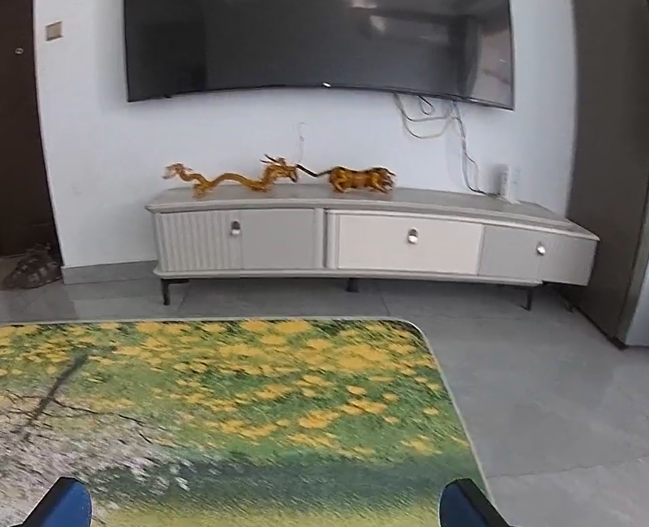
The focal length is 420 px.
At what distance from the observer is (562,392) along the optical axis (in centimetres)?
111.5

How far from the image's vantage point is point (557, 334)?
146.2cm

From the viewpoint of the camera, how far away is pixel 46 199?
219.6 cm

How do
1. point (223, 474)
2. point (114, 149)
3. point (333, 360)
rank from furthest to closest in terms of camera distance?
1. point (114, 149)
2. point (333, 360)
3. point (223, 474)

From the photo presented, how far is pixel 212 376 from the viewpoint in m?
0.378

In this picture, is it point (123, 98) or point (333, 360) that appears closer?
point (333, 360)

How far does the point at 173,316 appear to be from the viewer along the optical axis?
146.2 cm

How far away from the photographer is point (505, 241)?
5.031ft

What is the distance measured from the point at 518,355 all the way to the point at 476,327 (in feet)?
0.687

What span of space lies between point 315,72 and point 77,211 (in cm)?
119.5

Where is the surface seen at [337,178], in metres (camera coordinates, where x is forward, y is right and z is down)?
(1.585, 0.053, -0.326)

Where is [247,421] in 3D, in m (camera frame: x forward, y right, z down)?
(0.319, -0.061, 0.127)

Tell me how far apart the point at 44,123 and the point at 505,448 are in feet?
6.952

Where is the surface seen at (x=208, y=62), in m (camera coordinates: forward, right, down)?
(1.460, -0.408, -0.804)

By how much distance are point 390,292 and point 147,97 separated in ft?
4.094

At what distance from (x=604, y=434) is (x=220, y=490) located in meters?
1.155

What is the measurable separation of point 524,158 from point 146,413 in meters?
1.876

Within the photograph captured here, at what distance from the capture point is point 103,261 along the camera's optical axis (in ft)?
5.815

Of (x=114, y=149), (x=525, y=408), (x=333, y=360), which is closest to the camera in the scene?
(x=333, y=360)

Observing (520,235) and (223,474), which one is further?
(520,235)

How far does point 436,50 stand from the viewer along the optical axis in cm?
149.7

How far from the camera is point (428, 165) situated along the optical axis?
1729mm

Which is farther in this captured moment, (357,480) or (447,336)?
(447,336)
